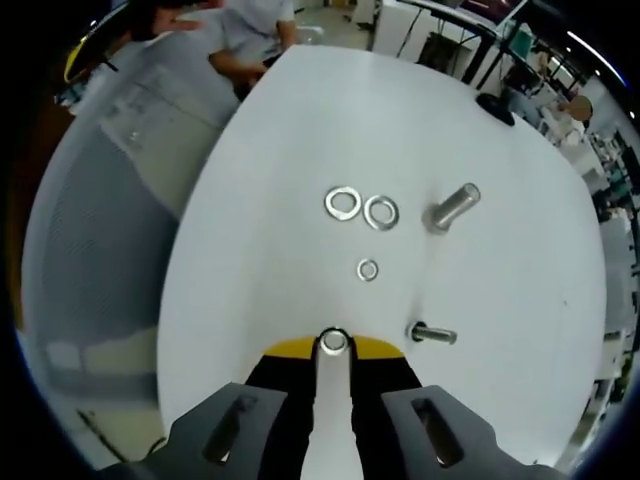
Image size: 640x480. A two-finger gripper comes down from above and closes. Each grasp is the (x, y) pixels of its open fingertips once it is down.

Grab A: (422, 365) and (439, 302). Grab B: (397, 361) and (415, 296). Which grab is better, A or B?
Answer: A

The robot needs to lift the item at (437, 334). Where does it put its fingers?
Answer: [[425, 353], [436, 314]]

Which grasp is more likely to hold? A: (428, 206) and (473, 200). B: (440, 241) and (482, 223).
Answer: A

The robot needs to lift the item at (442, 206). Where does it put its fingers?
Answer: [[445, 188], [467, 224]]

